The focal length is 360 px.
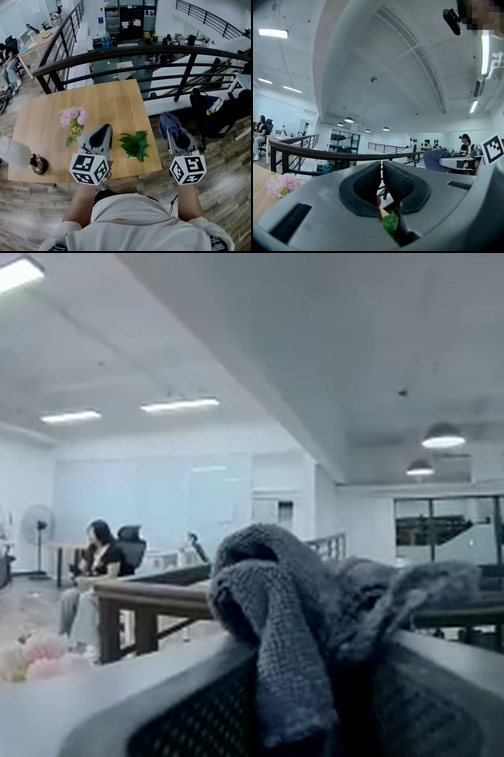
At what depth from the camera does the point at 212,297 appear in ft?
4.836

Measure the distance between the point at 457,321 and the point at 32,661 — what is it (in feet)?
13.561

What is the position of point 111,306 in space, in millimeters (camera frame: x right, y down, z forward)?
(-1586, -2069, 3524)

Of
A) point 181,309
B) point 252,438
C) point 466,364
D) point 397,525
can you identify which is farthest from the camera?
point 397,525

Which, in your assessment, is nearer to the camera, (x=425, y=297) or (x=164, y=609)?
(x=164, y=609)

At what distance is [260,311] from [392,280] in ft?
5.090

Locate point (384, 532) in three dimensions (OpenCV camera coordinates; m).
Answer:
(2.647, 0.605, 7.004)

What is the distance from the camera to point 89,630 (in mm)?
3324

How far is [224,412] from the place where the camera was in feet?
18.619

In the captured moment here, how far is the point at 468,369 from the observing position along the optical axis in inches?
155.99

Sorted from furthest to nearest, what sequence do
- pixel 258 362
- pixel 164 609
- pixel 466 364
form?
pixel 466 364
pixel 258 362
pixel 164 609

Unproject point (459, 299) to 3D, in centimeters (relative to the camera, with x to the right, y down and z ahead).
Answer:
(195.7, -194.9, 275.3)

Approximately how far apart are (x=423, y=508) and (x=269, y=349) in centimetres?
577.4

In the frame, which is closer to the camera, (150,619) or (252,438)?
(150,619)

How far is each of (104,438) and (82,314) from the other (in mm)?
2871

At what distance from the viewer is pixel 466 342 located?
342.7cm

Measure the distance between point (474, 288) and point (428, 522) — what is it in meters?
5.119

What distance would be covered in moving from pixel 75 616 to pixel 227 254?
3322 millimetres

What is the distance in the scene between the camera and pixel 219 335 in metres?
1.699

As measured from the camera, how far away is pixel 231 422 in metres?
5.698

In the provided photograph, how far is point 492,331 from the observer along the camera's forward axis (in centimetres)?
311.6

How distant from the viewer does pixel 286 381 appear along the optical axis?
8.951 feet

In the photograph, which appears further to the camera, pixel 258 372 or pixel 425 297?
pixel 425 297
